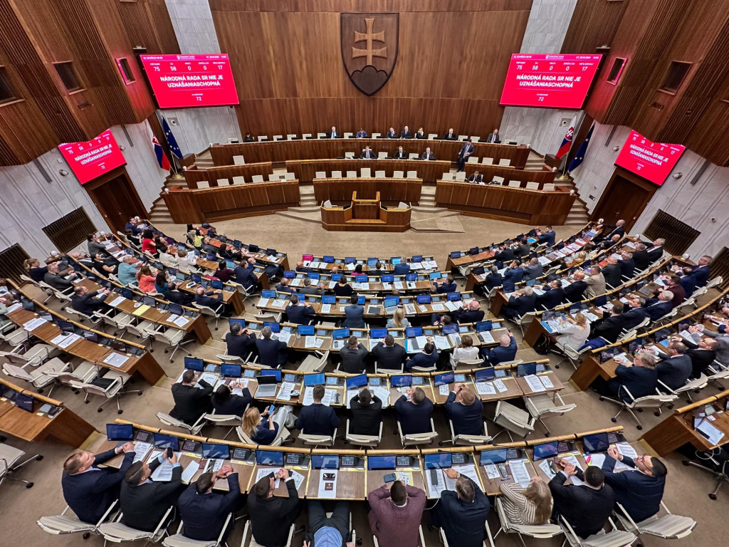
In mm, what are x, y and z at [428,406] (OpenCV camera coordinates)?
(965, 1988, 4910)

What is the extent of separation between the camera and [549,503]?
367 cm

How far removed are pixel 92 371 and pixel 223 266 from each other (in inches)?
140

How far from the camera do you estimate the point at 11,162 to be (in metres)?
8.29

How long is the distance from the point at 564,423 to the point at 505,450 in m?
2.10

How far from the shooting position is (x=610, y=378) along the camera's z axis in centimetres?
581

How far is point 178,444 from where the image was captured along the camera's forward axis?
4.67 m

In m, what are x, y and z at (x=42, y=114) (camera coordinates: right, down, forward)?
(-8.82, -4.36, 8.98)

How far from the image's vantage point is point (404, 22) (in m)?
15.5

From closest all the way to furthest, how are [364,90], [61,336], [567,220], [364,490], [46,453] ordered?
[364,490] < [46,453] < [61,336] < [567,220] < [364,90]

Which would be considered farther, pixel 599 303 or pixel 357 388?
pixel 599 303

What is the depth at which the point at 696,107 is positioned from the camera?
29.1 ft

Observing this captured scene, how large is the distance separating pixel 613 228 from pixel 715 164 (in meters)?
2.97

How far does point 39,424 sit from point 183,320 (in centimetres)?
275

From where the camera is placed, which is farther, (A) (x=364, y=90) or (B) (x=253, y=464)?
(A) (x=364, y=90)

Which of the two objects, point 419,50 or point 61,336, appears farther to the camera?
point 419,50

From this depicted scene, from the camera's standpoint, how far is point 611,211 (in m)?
13.0

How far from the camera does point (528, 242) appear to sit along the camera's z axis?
35.3 feet

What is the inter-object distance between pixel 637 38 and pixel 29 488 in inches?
754

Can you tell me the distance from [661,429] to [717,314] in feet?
12.3

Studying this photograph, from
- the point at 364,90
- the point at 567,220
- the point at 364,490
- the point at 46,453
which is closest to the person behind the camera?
the point at 364,490

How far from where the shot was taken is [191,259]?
9922mm

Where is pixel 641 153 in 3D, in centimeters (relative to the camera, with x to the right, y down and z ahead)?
(972, -421, 1150)
